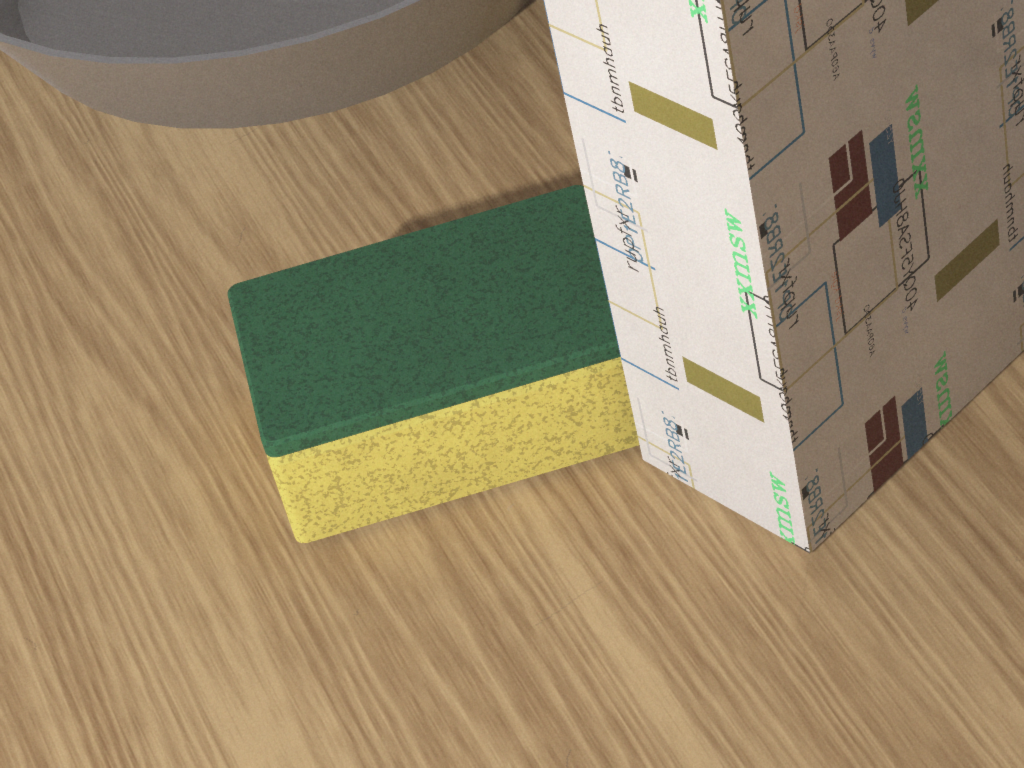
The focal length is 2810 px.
### Tell me the distance between the camera and the sponge seen at (434, 364). Measure in mm. Answer in JSON.
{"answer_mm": 721}

### How far is pixel (689, 405) from me, looking through this camera (mm)? Answer in JSON.
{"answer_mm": 701}

### Given pixel (583, 249) and pixel (618, 12), return the one farther from the camera. Answer in JSON.
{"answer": "pixel (583, 249)"}

### How far from the camera would you say pixel (138, 81) is (mm)? Answer in JSON.
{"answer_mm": 843}

### Pixel (785, 311) — depth (mm)? Answer in JSON.
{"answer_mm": 651}

